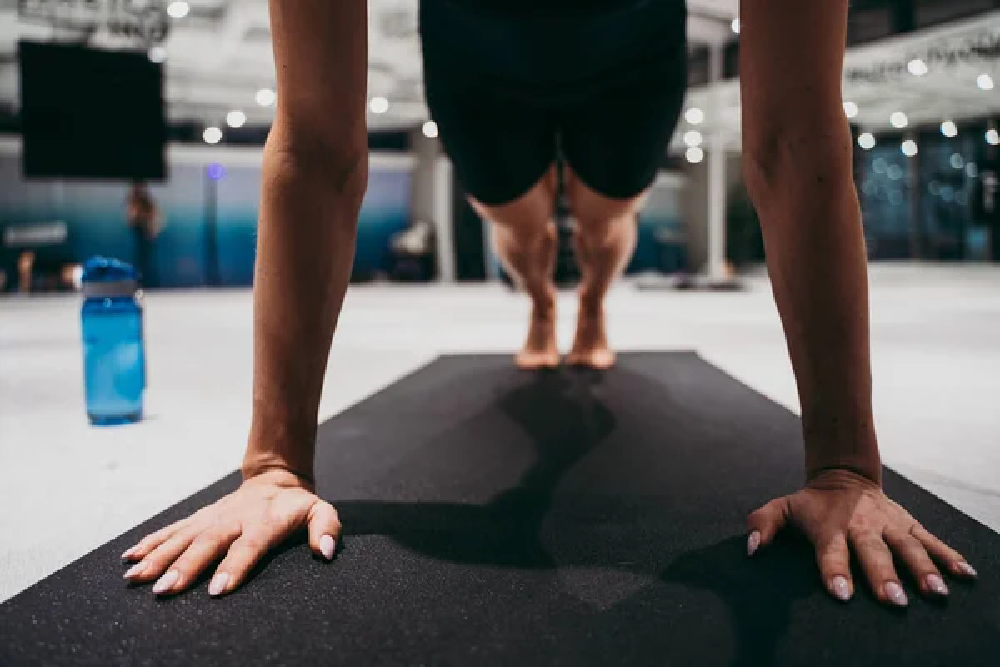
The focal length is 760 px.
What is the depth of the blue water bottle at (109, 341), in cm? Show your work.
Opposite edges: (107, 257), (118, 425)
True size ≈ 39.3 cm
Size in the image = √((118 − 107)² + (425 − 257)²) = 168 px
Depth = focal length × true size / size in the image = 760 × 39.3 / 168 = 177.8 cm
